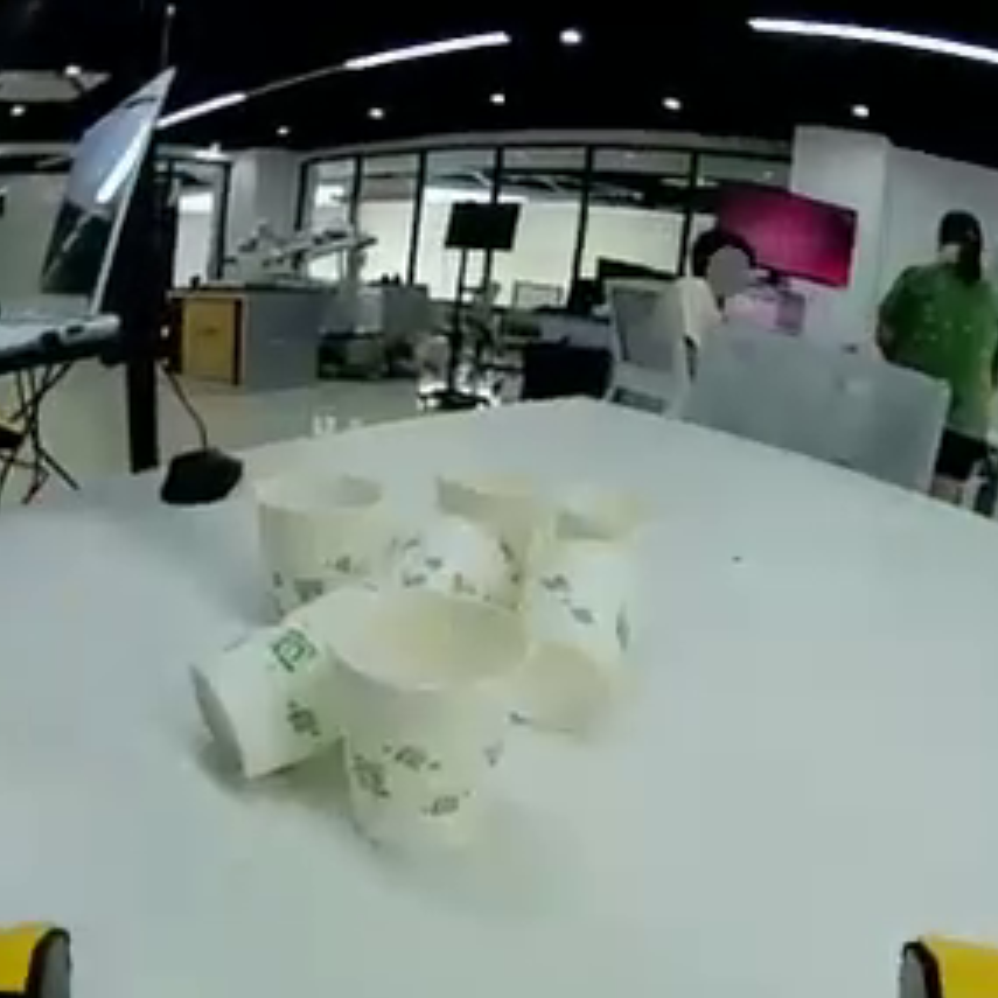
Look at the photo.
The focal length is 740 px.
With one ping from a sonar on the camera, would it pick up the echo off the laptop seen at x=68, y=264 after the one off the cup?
Yes

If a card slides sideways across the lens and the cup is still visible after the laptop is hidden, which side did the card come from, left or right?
Left

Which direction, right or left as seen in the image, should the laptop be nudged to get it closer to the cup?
Right

